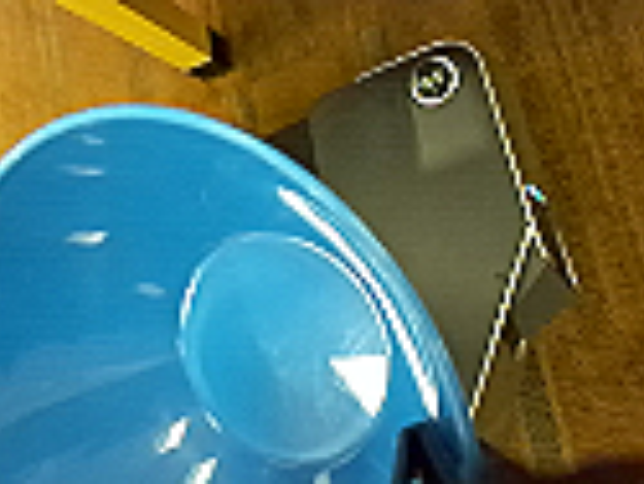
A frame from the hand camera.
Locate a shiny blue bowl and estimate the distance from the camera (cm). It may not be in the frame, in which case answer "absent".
column 193, row 311, 20.0 cm
